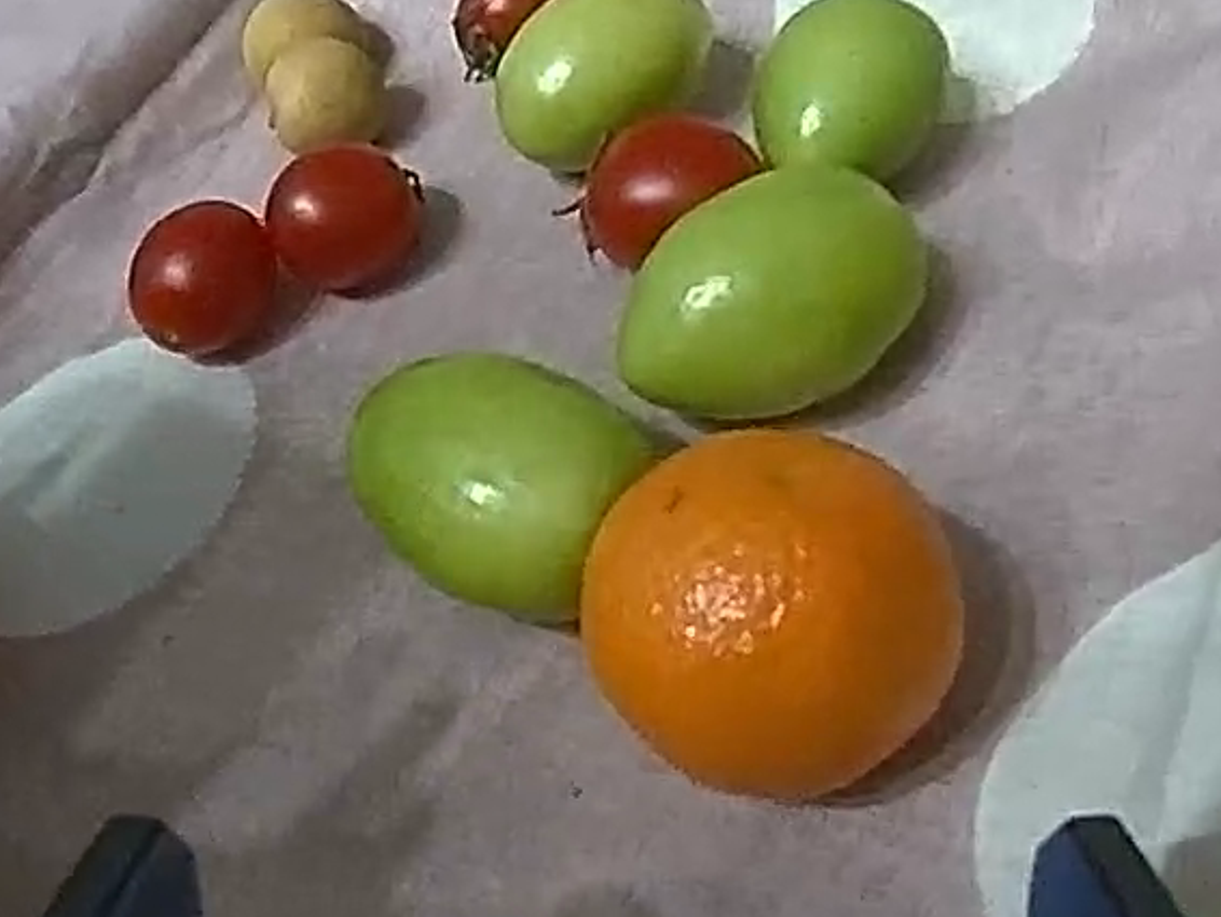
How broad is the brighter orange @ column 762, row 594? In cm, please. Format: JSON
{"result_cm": 4.5}
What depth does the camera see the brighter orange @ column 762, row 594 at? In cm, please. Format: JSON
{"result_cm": 14.8}
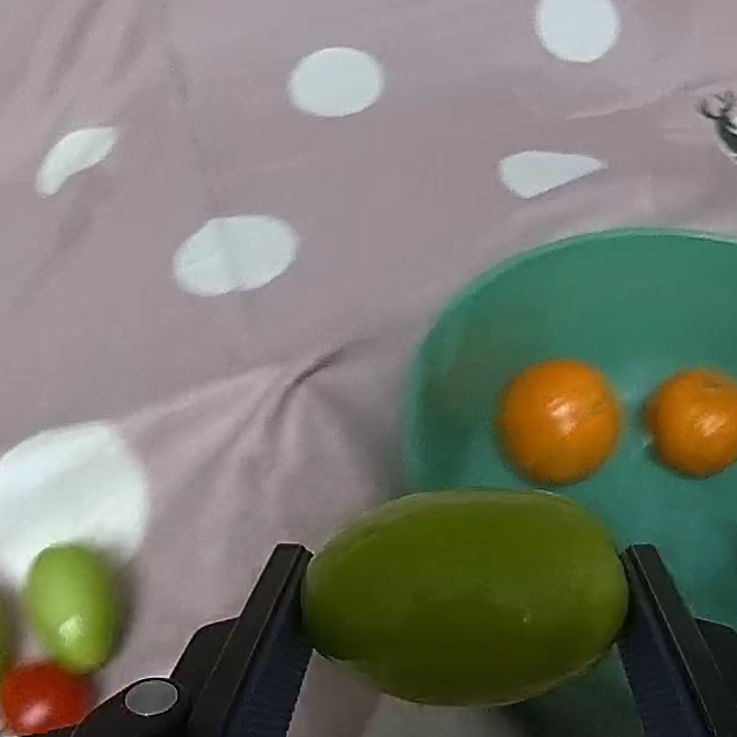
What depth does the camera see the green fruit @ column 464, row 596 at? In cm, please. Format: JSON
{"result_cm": 9.4}
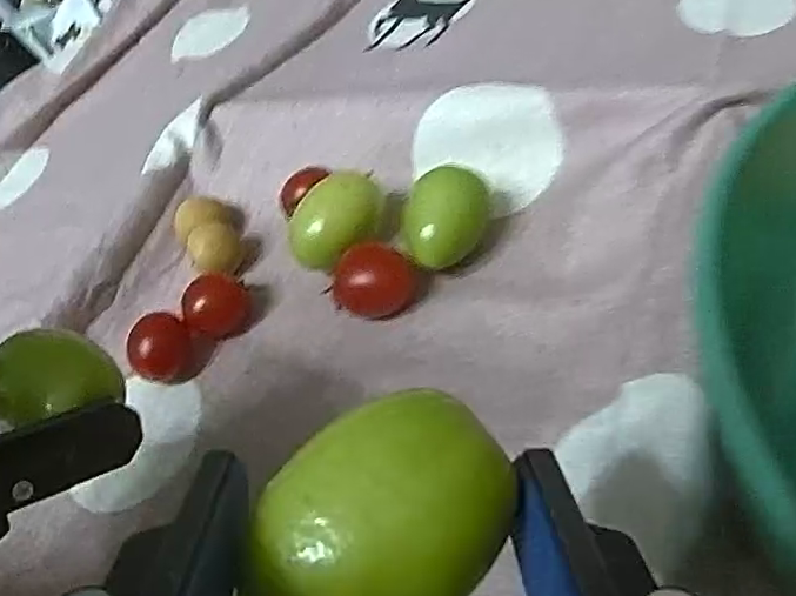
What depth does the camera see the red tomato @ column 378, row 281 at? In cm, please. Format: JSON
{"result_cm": 27.0}
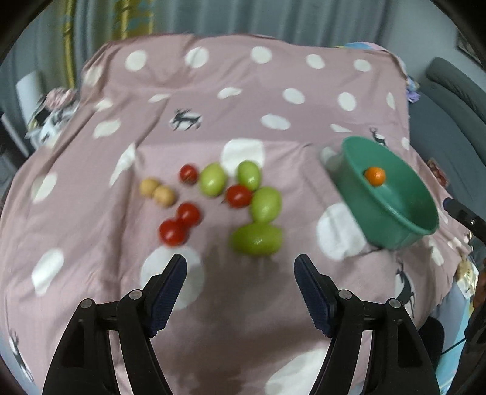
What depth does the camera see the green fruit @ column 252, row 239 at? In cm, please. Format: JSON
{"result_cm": 17.6}
